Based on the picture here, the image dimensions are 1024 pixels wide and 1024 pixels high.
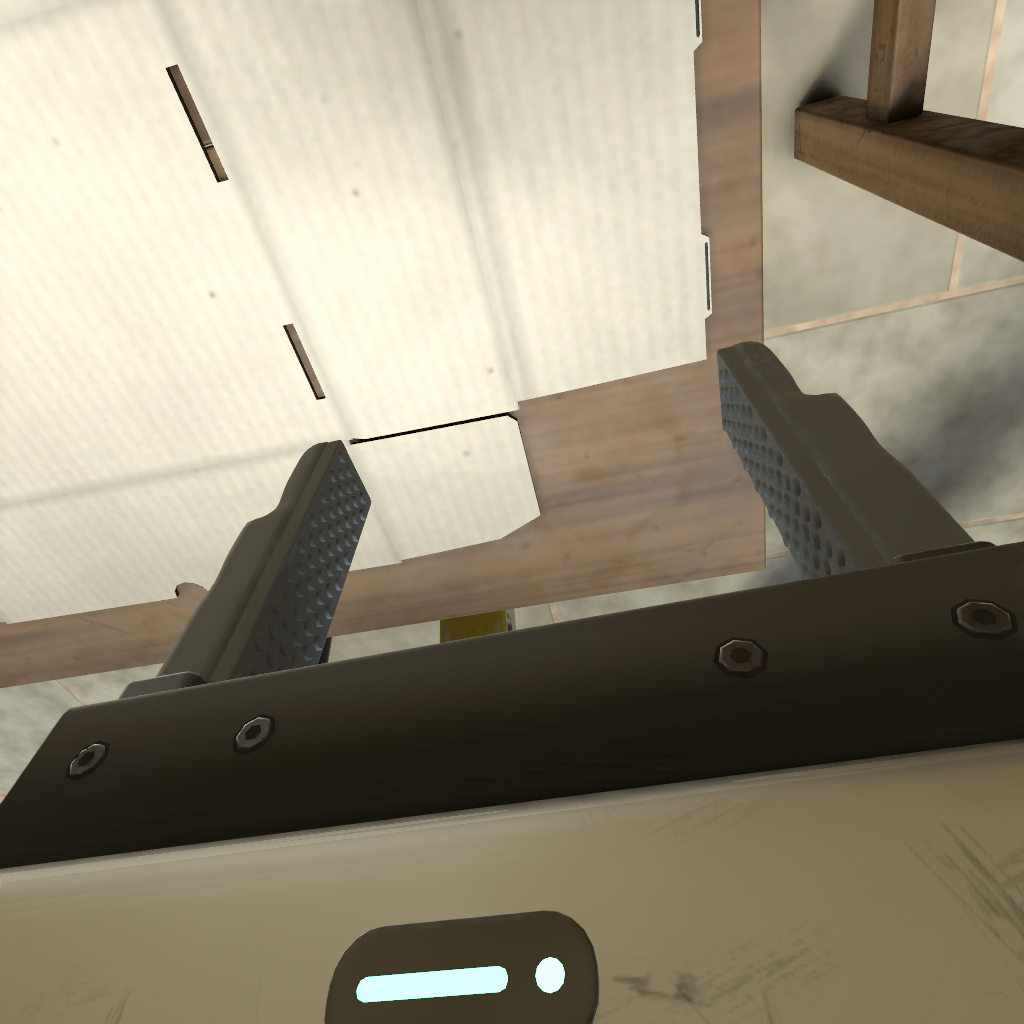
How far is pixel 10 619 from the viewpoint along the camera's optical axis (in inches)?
15.55

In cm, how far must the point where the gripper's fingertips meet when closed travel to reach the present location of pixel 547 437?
15.7

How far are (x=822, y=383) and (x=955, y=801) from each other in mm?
1247

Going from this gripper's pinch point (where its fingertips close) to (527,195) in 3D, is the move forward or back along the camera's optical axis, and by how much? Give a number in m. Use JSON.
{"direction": "forward", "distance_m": 0.088}

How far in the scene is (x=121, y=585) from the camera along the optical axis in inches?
14.71

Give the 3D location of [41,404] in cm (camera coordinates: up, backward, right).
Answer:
(5.2, -30.1, -22.7)

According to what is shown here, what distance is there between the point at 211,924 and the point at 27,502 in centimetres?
37.5

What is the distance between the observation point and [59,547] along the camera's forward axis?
14.04 inches

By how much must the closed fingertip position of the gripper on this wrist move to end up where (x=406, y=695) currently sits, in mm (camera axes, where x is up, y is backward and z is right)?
(-39, 86, -15)

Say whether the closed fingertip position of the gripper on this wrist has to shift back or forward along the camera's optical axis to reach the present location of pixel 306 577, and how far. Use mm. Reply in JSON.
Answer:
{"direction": "back", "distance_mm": 28}

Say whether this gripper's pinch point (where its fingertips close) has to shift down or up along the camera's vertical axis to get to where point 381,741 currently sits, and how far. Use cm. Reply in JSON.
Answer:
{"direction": "down", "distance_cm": 4.2}

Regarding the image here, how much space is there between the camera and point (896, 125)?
666mm

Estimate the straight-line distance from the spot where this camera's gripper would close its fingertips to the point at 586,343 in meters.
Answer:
0.138

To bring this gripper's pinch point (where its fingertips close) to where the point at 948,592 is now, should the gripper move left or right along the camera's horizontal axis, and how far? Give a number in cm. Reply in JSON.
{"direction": "right", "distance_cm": 3.6}

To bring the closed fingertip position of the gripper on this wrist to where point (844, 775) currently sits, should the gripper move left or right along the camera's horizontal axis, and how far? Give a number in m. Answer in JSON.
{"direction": "right", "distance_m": 0.021}

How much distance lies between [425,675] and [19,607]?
440 millimetres

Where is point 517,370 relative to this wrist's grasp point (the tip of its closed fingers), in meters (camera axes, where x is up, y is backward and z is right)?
(0.045, -0.132, -0.002)

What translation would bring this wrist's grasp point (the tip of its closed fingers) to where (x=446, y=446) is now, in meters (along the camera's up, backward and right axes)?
(0.013, -0.157, -0.037)

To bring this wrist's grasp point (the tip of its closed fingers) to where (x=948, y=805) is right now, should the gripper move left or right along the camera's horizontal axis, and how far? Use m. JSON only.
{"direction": "right", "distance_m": 0.026}

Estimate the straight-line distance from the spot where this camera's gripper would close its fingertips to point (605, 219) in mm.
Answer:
136
